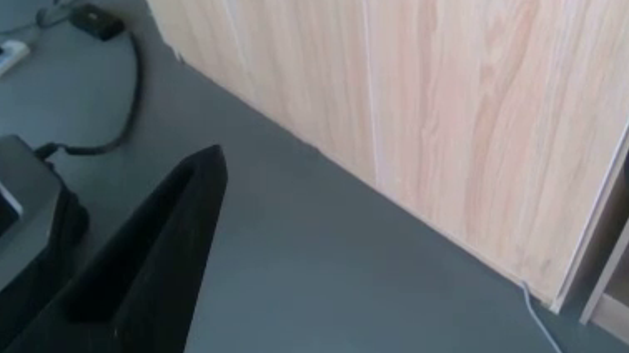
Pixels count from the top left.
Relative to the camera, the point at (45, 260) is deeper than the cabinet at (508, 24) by 334 millimetres.
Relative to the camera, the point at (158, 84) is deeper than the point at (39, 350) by 1396 millimetres.
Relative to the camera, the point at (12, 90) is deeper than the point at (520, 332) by 562 millimetres.
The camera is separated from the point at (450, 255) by 1079 millimetres.
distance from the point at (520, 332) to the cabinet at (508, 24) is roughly 589 millimetres
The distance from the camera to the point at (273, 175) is 1253 millimetres.
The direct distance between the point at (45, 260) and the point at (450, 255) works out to 742 millimetres.
